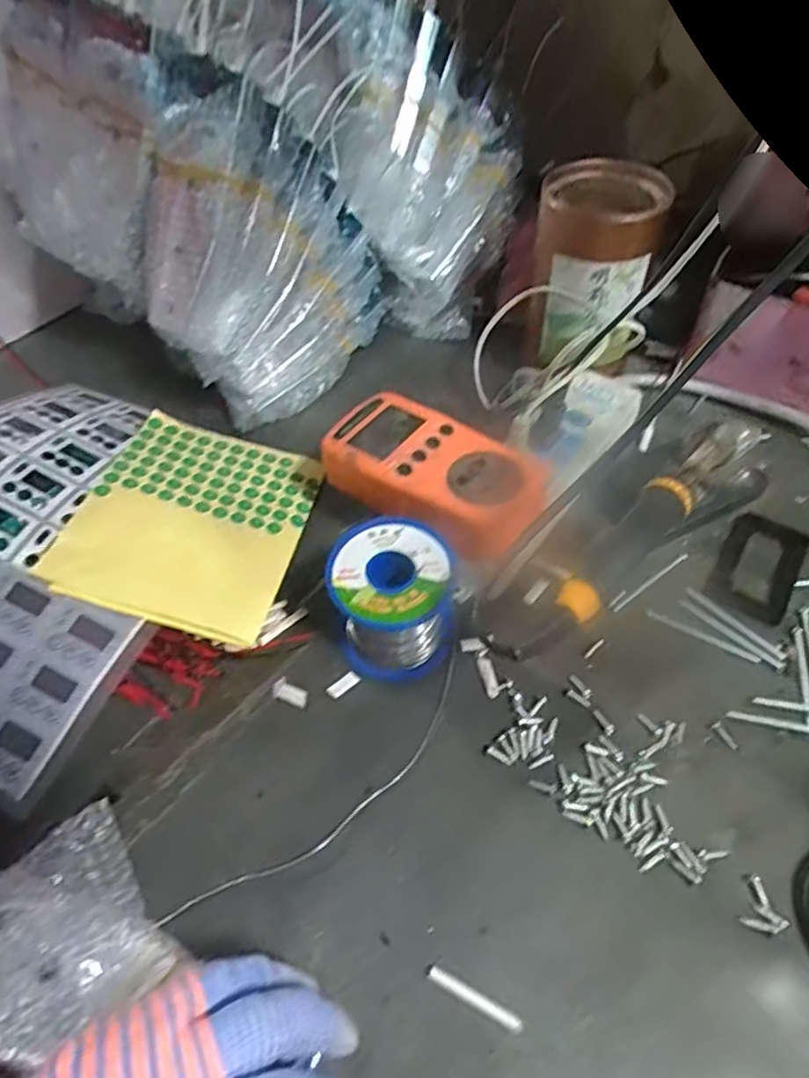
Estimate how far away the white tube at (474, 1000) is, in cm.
25.9
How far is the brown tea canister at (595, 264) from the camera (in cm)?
46.6
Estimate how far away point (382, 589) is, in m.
0.314
